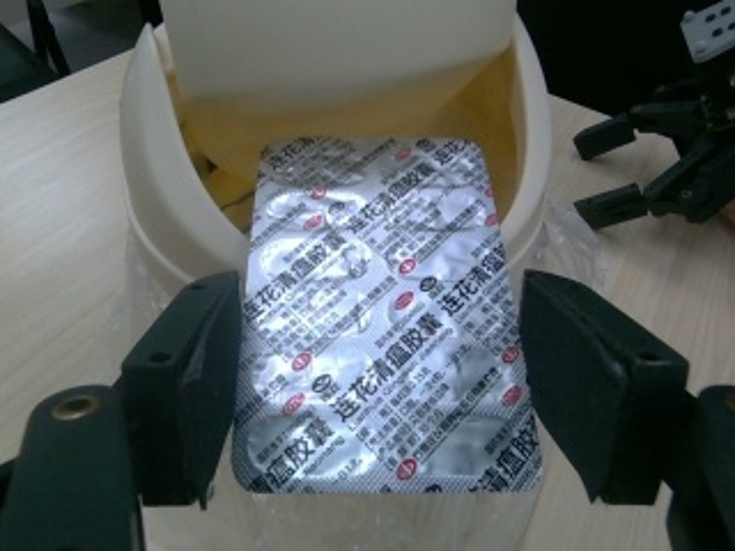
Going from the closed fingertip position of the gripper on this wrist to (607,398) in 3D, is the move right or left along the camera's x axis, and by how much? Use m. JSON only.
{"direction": "right", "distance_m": 0.032}

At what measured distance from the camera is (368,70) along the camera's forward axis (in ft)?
0.378

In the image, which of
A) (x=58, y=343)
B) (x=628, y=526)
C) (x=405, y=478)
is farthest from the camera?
(x=58, y=343)

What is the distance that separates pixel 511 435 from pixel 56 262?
0.291 meters

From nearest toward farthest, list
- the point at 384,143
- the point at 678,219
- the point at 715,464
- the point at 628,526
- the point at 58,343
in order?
the point at 715,464, the point at 384,143, the point at 628,526, the point at 58,343, the point at 678,219

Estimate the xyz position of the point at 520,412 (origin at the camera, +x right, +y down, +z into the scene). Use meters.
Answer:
(0.027, 0.024, 0.091)

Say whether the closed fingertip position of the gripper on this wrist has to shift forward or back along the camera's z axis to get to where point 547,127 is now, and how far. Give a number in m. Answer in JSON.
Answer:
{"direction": "forward", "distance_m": 0.034}

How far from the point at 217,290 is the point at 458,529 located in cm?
17.5

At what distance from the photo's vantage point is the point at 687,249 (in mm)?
355

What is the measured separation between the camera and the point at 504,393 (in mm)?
92

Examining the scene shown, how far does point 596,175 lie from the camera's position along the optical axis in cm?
40.2

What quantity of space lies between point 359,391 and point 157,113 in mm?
82

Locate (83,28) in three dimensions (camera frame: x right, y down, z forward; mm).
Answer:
(-985, -859, 1655)

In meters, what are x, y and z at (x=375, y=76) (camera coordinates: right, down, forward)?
(0.002, -0.046, 0.117)

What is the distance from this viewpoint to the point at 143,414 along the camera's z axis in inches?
2.59

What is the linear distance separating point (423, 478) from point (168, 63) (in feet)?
0.361

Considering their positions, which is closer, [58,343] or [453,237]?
[453,237]

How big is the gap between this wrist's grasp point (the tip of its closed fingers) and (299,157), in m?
0.044

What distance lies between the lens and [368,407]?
90 mm

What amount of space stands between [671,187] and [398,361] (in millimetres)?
294

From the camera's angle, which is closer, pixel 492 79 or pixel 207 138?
pixel 207 138

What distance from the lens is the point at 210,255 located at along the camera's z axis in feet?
0.373

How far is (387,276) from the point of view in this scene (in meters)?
0.101

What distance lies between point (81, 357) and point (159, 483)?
0.217 meters

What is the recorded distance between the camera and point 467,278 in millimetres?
102

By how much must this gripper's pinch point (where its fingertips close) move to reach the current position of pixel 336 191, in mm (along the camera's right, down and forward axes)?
(-9, -27, 4)

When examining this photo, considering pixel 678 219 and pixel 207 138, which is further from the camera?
pixel 678 219
